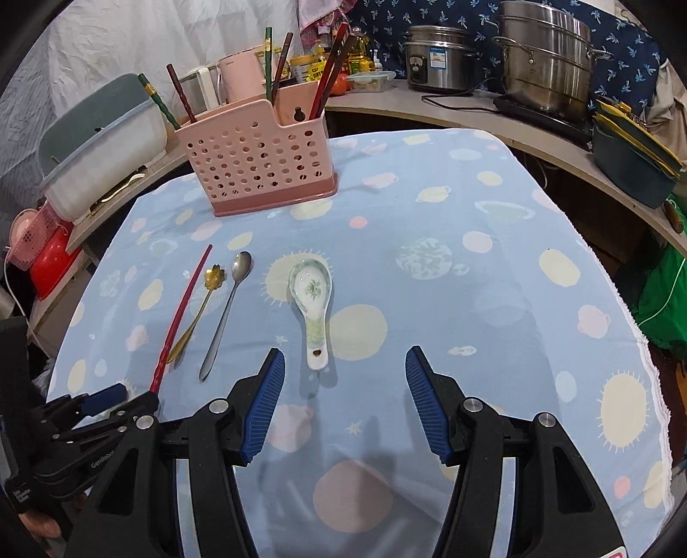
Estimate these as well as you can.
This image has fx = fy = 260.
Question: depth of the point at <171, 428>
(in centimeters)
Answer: 6.5 centimeters

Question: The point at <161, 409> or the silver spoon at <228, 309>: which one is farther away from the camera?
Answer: The silver spoon at <228, 309>

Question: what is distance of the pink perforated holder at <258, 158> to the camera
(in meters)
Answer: 0.281 meters

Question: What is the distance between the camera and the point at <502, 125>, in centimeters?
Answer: 43.9 centimeters

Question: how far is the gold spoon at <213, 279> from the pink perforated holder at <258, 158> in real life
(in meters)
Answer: 0.153 meters

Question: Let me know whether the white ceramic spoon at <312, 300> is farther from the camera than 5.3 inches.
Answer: Yes

